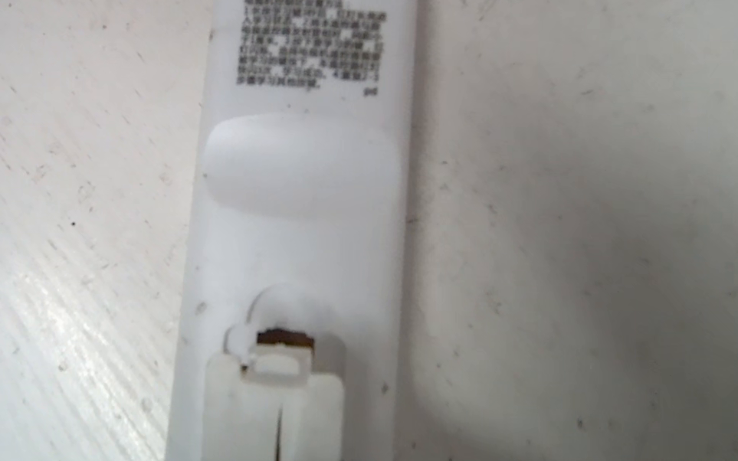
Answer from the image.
range to the white battery cover - 9 cm
point-to-point distance the surface at <6, 114>–the remote control at pixel <316, 10> - 8 cm
range to the surface at <380, 376> - 11 cm
the surface at <490, 208> → the surface at <719, 444> length - 7 cm
